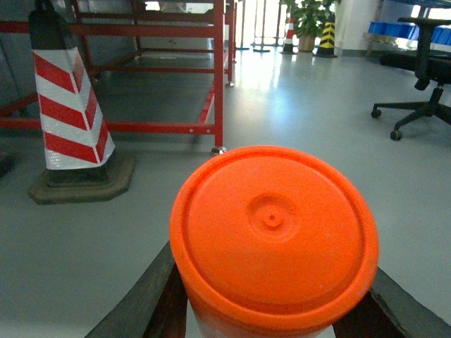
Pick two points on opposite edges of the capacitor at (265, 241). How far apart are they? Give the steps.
Real size ≈ 4.7 cm
Opposite edges: (169, 241), (378, 241)
Size in pixels = 378 - 169 = 209 px
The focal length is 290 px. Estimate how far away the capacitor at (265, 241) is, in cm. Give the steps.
Distance from the camera = focal length * real size / size in pixels = 290 * 4.7 / 209 = 6.5 cm
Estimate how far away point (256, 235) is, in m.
0.063
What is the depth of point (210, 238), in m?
0.063
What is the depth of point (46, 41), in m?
0.903
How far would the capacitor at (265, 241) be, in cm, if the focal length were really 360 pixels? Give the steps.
Distance from the camera = focal length * real size / size in pixels = 360 * 4.7 / 209 = 8.1 cm
